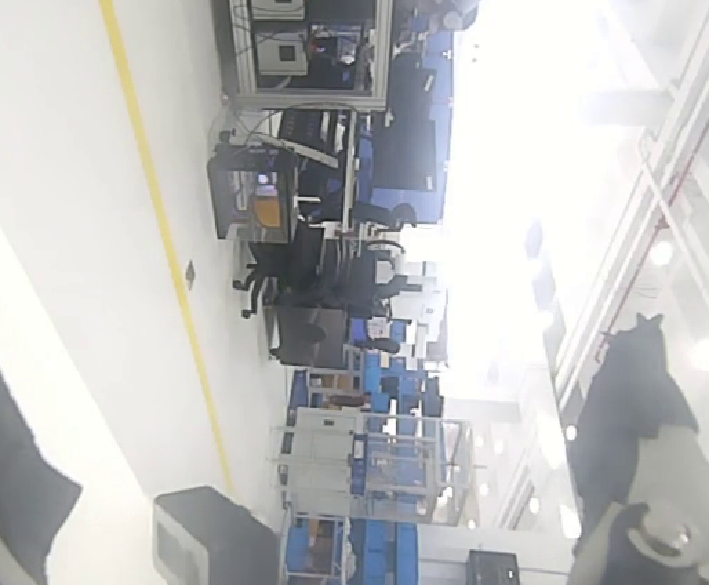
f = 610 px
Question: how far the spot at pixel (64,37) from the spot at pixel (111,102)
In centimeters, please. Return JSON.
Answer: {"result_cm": 30.9}

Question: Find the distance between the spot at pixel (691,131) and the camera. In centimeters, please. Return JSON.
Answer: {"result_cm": 649.4}

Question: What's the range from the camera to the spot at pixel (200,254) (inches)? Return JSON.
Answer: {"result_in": 117.2}

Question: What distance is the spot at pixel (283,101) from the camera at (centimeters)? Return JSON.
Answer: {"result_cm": 323.7}

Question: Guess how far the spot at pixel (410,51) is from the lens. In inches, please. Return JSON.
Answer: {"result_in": 141.2}

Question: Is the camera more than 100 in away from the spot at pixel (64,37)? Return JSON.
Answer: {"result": false}

